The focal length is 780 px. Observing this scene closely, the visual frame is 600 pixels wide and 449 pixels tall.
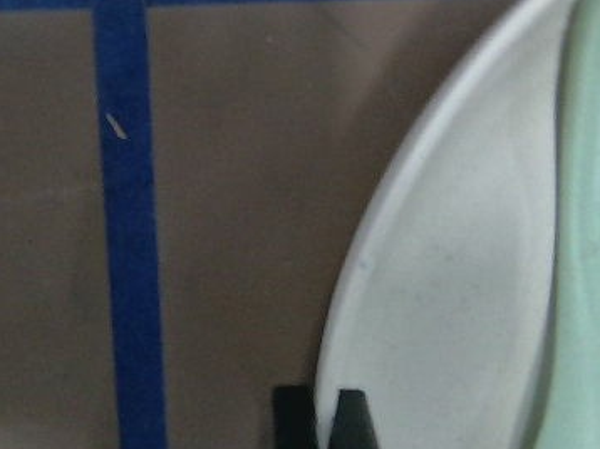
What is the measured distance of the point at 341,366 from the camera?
17.1cm

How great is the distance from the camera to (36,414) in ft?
0.512

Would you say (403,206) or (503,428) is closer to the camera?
(403,206)

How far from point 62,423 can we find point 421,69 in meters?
0.106

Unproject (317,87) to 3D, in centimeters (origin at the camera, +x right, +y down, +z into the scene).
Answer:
(0.4, -2.8, 16.1)

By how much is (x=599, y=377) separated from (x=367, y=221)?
0.073 meters

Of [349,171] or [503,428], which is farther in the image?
[503,428]

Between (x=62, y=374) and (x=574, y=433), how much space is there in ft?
0.399

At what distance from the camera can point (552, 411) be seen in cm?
19.2

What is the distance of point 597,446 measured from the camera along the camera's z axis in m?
0.197

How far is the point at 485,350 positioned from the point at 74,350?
9.3 cm

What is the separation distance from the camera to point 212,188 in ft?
0.517

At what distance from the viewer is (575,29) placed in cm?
16.8

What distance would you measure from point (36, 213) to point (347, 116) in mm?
67

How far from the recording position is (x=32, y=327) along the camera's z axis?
0.152 meters

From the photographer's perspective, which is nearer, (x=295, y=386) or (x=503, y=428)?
(x=295, y=386)

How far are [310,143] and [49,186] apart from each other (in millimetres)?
54

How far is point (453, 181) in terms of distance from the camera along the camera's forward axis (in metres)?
0.171

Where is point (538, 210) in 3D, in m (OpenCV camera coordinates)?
(0.054, -0.003, 0.180)

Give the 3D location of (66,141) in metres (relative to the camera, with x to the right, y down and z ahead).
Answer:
(-0.045, -0.016, 0.145)

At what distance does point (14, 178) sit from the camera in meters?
0.144
